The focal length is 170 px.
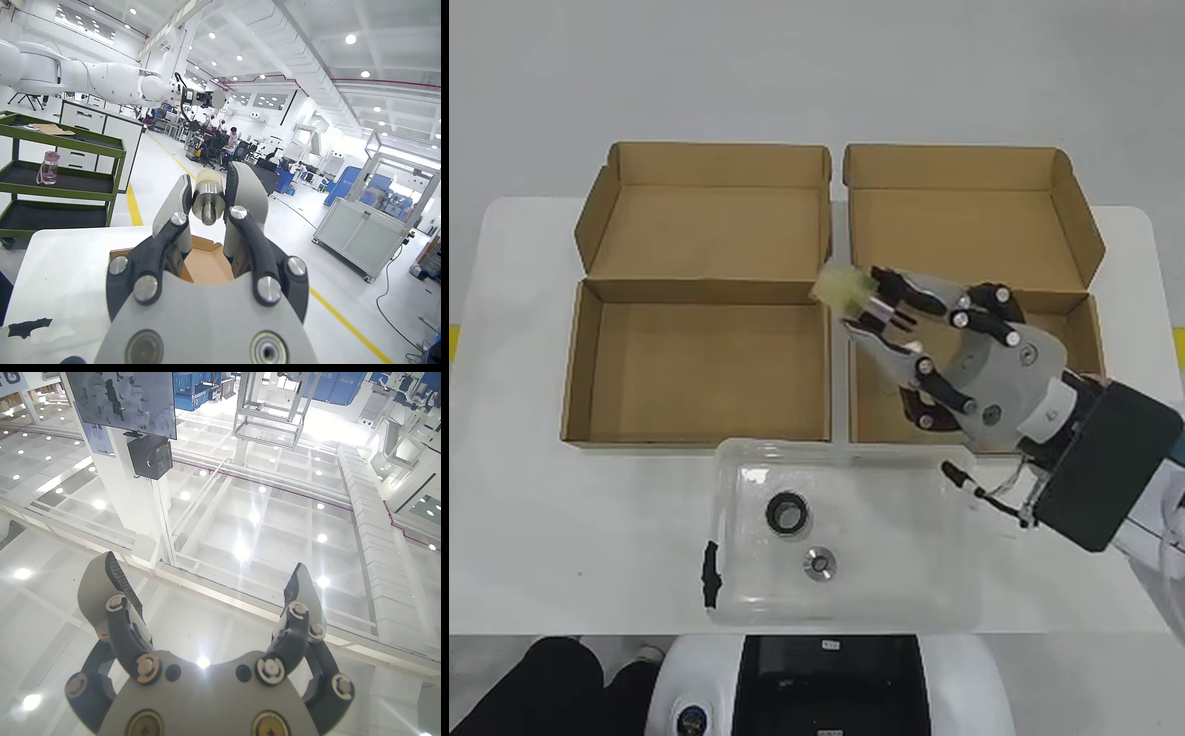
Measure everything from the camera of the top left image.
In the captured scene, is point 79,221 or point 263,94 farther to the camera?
point 263,94

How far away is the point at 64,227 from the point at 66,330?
1.05 metres

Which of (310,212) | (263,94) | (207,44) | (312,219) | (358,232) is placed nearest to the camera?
(358,232)

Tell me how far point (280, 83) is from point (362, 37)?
3359mm

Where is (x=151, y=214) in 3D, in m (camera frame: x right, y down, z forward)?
(-0.692, 0.424, 1.792)

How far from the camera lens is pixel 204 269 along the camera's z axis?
22.36 inches

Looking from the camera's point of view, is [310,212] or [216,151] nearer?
[310,212]

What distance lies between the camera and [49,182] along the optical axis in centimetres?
101.1

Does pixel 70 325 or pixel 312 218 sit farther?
pixel 312 218

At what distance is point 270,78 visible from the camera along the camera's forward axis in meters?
6.00

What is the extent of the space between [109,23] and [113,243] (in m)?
8.02

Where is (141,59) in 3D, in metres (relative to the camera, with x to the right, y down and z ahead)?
(-2.722, -4.336, 5.939)

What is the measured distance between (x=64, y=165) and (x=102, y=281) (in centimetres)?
172.6

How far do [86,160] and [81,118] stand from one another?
45.4cm

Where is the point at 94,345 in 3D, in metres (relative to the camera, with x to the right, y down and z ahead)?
(-0.260, 0.367, 0.319)

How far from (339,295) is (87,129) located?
2.97 meters

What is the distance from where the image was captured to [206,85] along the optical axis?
6.27 metres

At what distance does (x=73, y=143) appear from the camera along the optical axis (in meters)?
0.88

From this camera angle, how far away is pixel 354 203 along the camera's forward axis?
212.5 cm

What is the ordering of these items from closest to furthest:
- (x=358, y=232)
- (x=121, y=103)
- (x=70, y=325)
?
(x=70, y=325)
(x=121, y=103)
(x=358, y=232)

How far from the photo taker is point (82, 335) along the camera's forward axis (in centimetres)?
32.7

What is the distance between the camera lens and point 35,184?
0.95 metres

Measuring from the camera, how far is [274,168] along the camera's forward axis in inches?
143.56
